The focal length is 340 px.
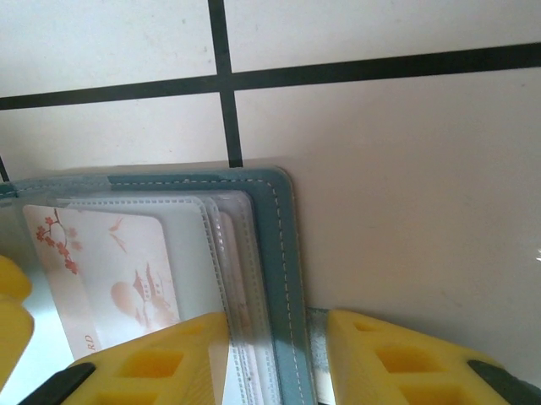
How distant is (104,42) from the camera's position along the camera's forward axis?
0.288ft

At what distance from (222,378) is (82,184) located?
0.236 ft

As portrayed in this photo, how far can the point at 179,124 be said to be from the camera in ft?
0.290

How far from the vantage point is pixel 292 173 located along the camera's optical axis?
0.081 meters

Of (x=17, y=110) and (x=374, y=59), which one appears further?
(x=17, y=110)

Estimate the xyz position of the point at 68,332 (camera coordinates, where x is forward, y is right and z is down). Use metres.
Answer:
(0.132, -0.080, 0.051)

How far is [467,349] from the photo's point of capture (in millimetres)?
66

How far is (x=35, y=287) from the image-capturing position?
0.418 feet

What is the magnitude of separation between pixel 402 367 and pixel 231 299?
0.046 meters

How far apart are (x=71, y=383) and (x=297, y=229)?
0.056 metres

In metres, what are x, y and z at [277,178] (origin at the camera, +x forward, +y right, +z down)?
(0.082, 0.002, -0.007)

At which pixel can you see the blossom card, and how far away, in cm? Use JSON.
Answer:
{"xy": [118, 270], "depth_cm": 10.6}

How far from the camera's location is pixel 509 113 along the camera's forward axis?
61 millimetres

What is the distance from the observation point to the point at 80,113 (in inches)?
3.94

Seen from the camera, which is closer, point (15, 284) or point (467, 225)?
point (467, 225)

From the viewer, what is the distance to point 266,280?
0.091m

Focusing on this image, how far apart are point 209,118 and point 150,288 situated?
0.056 m

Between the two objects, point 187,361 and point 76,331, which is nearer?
point 187,361
